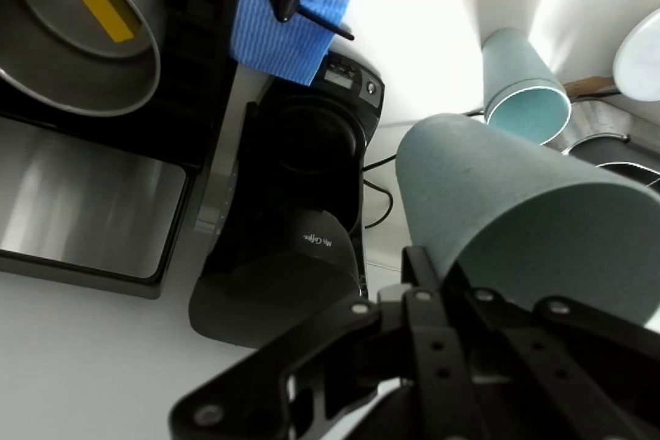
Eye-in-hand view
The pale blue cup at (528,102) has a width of 8.2 centimetres.
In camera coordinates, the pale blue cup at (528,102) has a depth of 52.4 centimetres.
